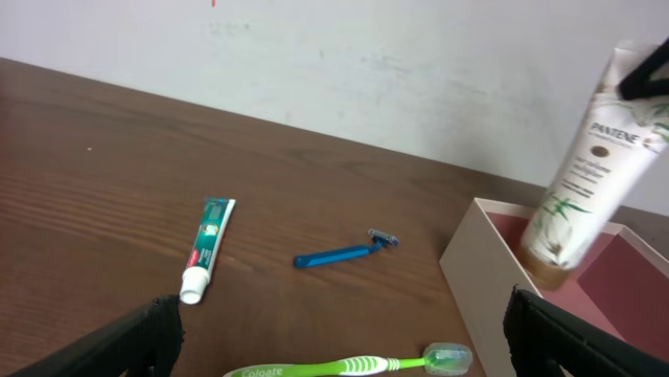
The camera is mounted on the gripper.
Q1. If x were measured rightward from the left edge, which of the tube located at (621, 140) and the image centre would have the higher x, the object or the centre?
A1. The object.

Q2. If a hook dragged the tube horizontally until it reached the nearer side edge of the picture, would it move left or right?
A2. Right.

